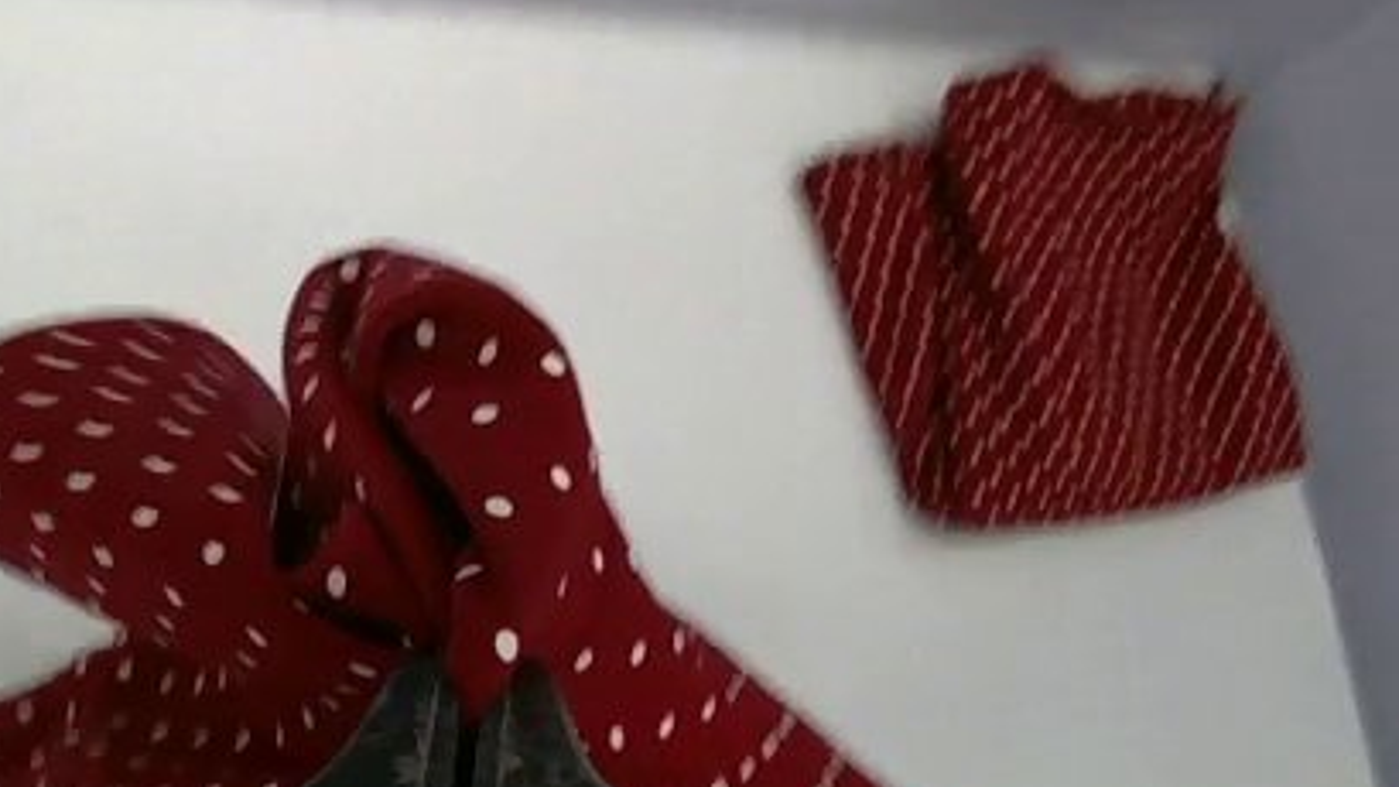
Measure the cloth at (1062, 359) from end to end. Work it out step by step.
Actual size ≈ 20.4 cm
Endpoints: (1002, 73), (1096, 515)
Apparent size = √((1096 - 1002)² + (515 - 73)²) = 452 px
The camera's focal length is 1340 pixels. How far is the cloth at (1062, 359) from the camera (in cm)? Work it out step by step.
Depth = focal length · actual size / apparent size = 1340 · 20.4 / 452 = 60.5 cm
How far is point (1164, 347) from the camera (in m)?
0.644
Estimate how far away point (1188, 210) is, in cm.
65.4
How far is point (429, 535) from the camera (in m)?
0.157
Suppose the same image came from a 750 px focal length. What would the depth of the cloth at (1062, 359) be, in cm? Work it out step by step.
Depth = focal length · actual size / apparent size = 750 · 20.4 / 452 = 33.8 cm
